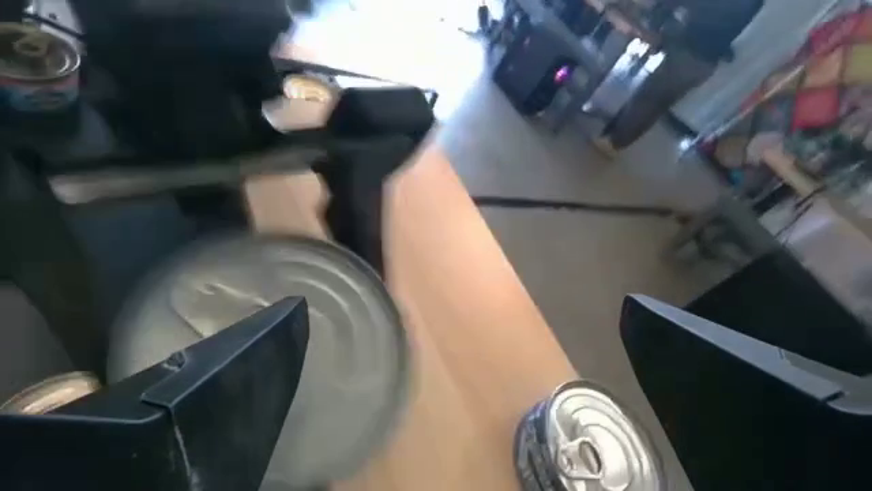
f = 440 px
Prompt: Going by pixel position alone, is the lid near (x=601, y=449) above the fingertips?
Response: No.

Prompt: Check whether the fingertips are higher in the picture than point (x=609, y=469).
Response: Yes.

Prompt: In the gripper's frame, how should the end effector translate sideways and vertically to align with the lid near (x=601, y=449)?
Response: The sideways and vertical offset from the gripper's axis to the lid near (x=601, y=449) is 0.085 metres right and 0.141 metres down.

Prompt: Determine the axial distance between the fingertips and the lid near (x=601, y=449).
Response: The approach-axis offset between the TCP and the lid near (x=601, y=449) is 0.099 metres.

